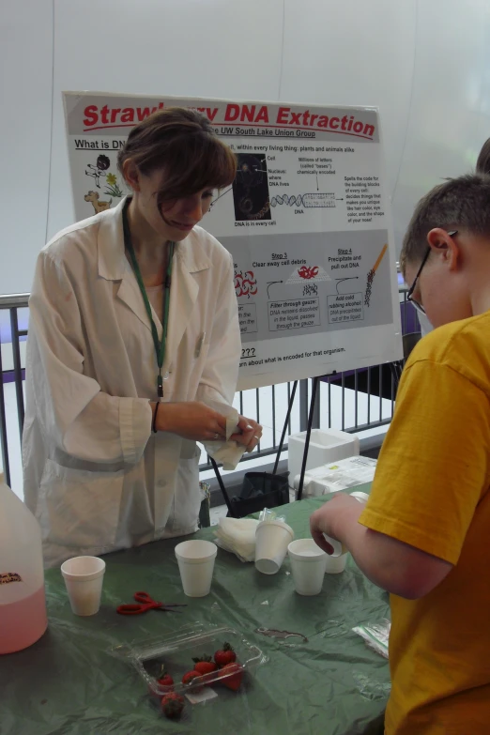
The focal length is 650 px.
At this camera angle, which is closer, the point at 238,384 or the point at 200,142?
the point at 200,142

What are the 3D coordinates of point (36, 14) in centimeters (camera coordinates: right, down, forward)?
(-143, -242, 443)

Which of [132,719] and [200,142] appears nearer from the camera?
[132,719]

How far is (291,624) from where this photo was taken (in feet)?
4.37

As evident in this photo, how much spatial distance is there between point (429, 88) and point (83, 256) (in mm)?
7600

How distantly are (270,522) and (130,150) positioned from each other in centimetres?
98

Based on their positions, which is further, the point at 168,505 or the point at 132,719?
the point at 168,505

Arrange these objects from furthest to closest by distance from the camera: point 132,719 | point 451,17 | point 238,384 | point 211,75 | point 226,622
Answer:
point 451,17
point 211,75
point 238,384
point 226,622
point 132,719

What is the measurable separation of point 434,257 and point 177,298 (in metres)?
0.91

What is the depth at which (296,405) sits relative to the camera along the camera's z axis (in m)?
5.71

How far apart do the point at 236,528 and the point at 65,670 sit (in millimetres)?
572

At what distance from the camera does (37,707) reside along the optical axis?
1081mm

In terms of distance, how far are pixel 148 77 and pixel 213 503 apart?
3.44 m

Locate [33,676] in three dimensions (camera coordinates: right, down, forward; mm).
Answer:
(-380, 554, 1160)

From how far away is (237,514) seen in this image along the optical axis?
8.71ft

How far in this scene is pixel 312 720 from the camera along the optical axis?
3.50ft

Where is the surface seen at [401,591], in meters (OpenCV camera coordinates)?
(0.20, 0.29, 0.83)

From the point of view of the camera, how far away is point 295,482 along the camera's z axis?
136 inches

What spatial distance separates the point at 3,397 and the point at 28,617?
2.35 metres

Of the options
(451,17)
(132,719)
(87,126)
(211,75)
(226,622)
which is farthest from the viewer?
(451,17)

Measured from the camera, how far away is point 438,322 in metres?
1.01

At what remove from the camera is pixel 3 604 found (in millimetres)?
1201

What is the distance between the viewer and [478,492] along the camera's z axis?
2.67ft
